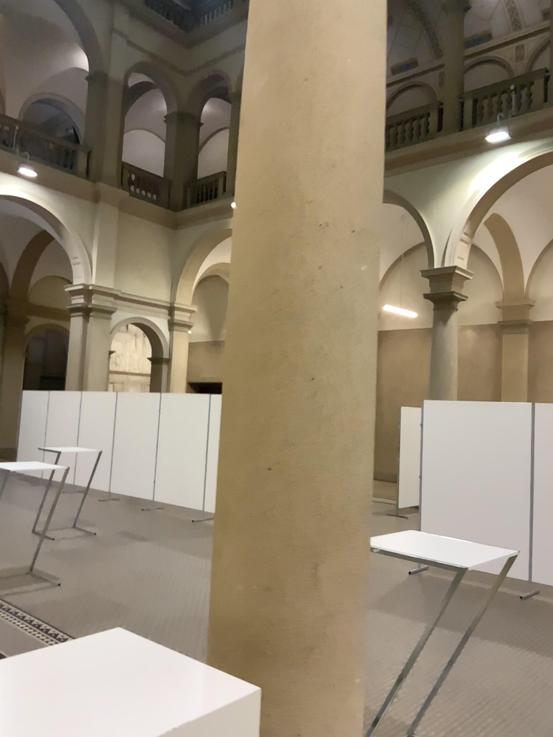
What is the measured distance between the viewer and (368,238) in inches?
80.9

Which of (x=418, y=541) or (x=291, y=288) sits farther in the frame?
(x=418, y=541)

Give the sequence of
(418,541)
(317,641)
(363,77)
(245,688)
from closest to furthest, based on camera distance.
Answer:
(245,688) → (317,641) → (363,77) → (418,541)

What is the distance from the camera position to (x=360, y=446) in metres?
1.99

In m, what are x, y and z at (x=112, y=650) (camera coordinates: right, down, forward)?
(-0.45, 0.80, 1.70)

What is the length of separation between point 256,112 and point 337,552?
1460 millimetres

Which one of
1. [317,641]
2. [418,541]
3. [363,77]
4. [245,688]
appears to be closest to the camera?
[245,688]

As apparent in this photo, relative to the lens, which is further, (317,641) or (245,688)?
(317,641)

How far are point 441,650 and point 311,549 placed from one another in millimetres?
3137

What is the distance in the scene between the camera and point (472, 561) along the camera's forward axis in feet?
9.22

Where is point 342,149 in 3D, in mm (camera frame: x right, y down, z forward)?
(217, -680, 1988)

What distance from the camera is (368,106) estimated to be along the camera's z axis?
207 centimetres

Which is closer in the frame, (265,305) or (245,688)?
(245,688)

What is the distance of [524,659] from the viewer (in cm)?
441

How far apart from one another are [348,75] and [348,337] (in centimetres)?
86

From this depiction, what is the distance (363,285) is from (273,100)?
0.67 metres

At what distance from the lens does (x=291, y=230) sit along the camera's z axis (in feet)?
6.39

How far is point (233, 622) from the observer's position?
189cm

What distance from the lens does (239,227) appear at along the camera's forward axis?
6.82 feet

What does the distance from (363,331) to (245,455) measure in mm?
553

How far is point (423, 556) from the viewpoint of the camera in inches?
110

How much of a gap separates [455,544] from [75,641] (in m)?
1.85

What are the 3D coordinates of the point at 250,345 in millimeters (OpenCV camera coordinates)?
(-79, -48, 1953)
